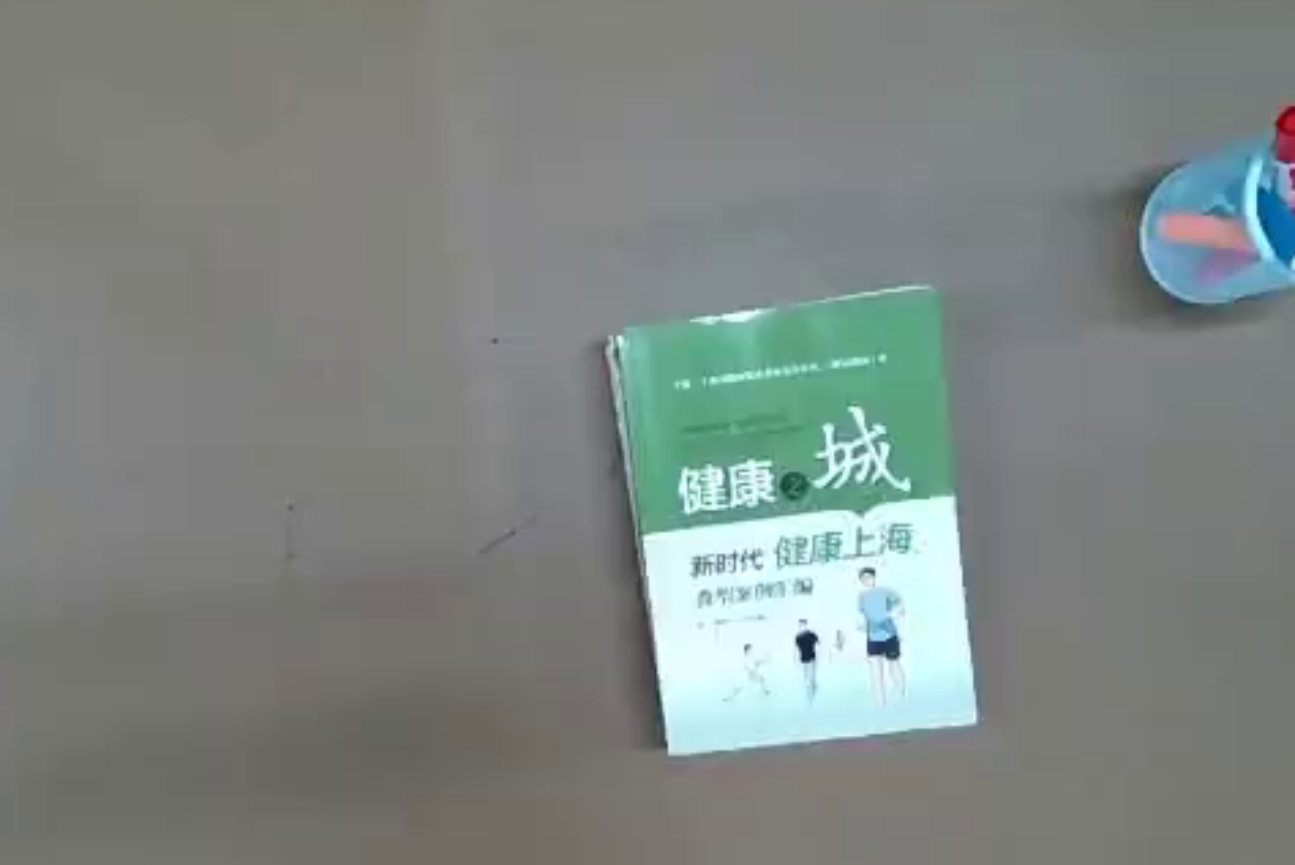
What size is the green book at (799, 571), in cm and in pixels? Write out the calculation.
Physical span ≈ 23.7 cm
Opposite edges: (771, 310), (817, 736)
Span in pixels = √((817 − 771)² + (736 − 310)²) = 428 px
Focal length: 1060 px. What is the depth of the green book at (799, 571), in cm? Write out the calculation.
Distance = focal length × physical span ÷ span in pixels = 1060 × 23.7 ÷ 428 = 58.7 cm
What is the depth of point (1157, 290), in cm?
60.1
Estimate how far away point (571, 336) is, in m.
0.61
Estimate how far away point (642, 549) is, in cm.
58.7
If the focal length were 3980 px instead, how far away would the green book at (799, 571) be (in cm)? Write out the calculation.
Distance = focal length × physical span ÷ span in pixels = 3980 × 23.7 ÷ 428 = 220.4 cm
